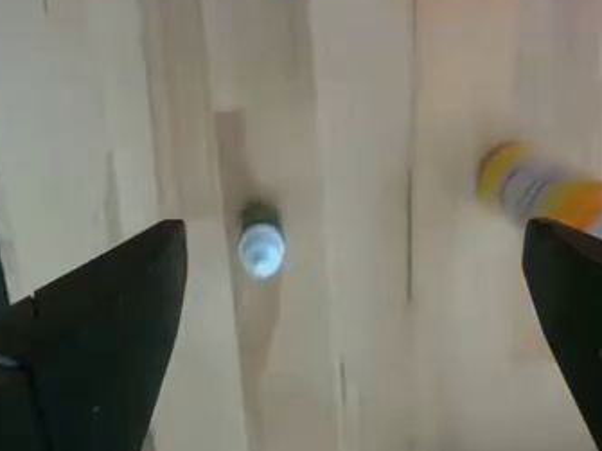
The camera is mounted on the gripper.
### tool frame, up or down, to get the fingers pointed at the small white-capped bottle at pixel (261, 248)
Down.

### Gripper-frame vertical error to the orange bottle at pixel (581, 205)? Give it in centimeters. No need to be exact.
Down by 3 centimetres.

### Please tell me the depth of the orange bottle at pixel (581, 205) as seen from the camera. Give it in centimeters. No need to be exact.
20 centimetres.

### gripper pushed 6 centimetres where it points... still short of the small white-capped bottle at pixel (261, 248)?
Yes.

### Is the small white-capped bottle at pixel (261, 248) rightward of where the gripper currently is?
No.

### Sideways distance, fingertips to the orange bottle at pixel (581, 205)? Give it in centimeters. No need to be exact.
Right by 8 centimetres.

